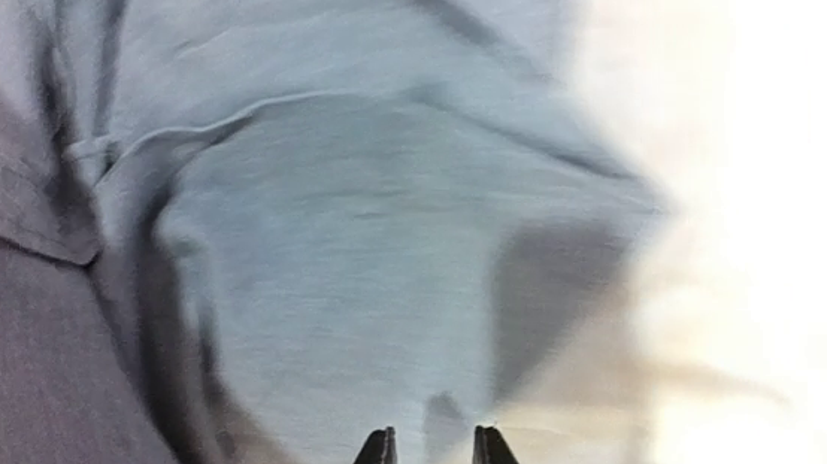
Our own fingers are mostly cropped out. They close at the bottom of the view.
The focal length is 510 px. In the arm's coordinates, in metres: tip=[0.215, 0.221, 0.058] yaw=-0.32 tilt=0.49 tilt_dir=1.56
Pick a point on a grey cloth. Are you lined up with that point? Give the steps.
Grey cloth: at (330, 152)
Spot straight below the gripper: (461, 373)
Error right in the image: about -0.037 m
Error up in the image: about 0.066 m
Image right, in the arm's axes = (cos(yaw), sin(yaw)) = (cos(-0.32), sin(-0.32)) = (0.949, -0.315)
Image up, in the arm's axes = (-sin(yaw), cos(yaw)) = (0.315, 0.949)
Move = error right * image right + error up * image up = -0.037 * (0.949, -0.315) + 0.066 * (0.315, 0.949) = (-0.014, 0.074) m
Goal = tip + move = (0.215, 0.221) + (-0.014, 0.074) = (0.201, 0.295) m
Length of the move = sqrt((-0.014)^2 + 0.074^2) = 0.075 m
Lined up (within 0.02 m)? 0.075 >= 0.02, so no
